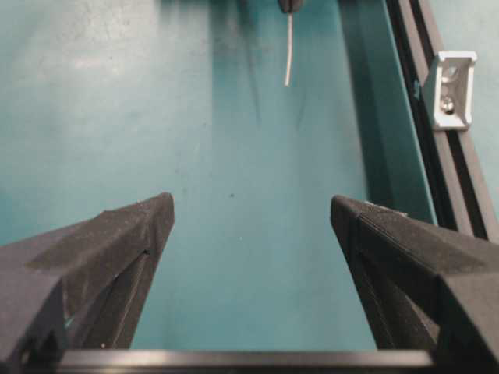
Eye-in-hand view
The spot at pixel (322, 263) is 0 cm above the table.
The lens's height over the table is 23 cm.
